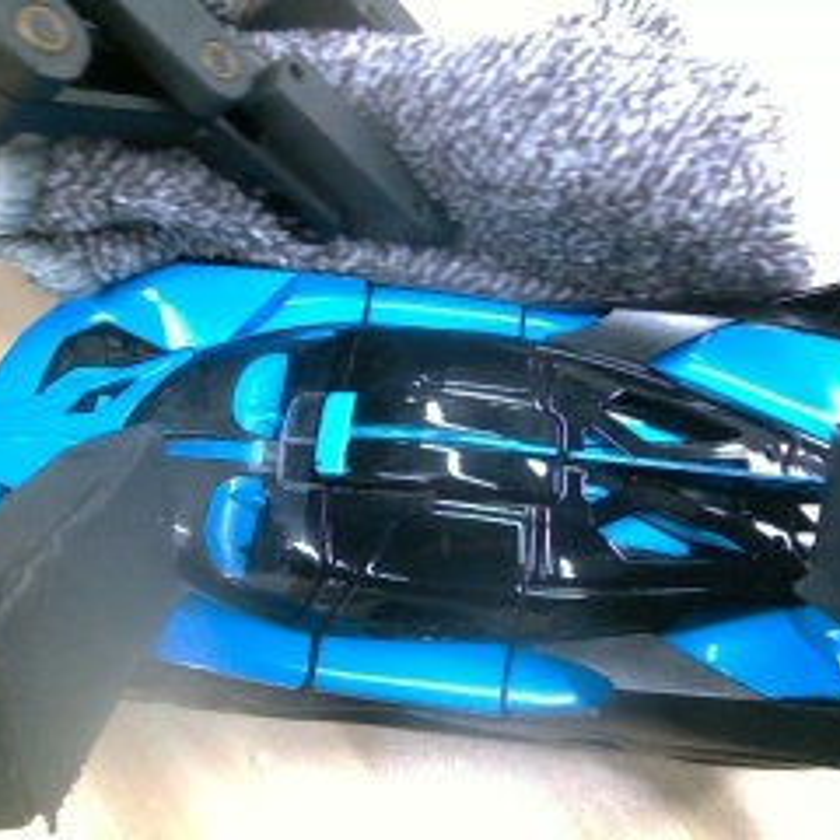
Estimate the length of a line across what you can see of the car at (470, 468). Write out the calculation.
Real size ≈ 6.1 cm
Opposite edges: (452, 730), (482, 297)
Size in pixels = √((482 − 452)² + (730 − 297)²) = 434 px
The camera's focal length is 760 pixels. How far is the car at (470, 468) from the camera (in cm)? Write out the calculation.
Distance = focal length × real size ÷ size in pixels = 760 × 6.1 ÷ 434 = 10.7 cm
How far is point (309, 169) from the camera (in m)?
0.11
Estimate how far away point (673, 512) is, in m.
0.10
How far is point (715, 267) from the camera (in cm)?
11.2
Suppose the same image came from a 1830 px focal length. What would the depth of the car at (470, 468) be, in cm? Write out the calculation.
Distance = focal length × real size ÷ size in pixels = 1830 × 6.1 ÷ 434 = 25.7 cm
